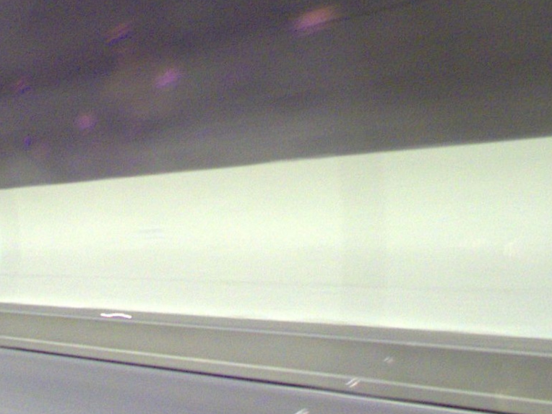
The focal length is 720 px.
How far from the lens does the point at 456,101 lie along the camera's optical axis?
12.0m

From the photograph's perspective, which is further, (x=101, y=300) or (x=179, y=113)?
(x=101, y=300)

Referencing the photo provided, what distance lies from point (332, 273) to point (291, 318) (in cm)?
113

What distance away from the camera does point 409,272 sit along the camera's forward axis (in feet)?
42.2

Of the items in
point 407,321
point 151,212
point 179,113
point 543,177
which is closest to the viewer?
point 543,177

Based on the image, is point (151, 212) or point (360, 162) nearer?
point (360, 162)

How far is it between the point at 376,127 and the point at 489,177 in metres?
1.93

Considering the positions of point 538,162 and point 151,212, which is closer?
point 538,162

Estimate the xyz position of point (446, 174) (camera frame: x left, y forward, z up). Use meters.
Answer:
(-2.71, 12.55, 0.50)

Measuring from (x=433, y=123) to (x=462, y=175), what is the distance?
3.13ft

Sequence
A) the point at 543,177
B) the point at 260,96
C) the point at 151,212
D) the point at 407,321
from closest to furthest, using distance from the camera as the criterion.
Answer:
the point at 543,177
the point at 407,321
the point at 260,96
the point at 151,212

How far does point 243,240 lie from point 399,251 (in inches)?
124

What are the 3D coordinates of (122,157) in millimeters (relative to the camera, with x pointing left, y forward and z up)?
(3390, 15744, 1088)

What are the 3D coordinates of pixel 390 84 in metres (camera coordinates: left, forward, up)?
(-1.79, 12.37, 1.91)

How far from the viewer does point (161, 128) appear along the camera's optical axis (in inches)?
585

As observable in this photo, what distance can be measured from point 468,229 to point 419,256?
0.90 m

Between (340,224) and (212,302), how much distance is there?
313 centimetres

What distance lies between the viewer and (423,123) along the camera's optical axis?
40.8 feet

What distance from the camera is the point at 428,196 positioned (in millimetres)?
12740

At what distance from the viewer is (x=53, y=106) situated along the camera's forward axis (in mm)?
15767

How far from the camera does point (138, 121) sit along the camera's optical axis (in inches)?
592

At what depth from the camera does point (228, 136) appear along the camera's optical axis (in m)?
14.2

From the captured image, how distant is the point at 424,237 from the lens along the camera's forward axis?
504 inches
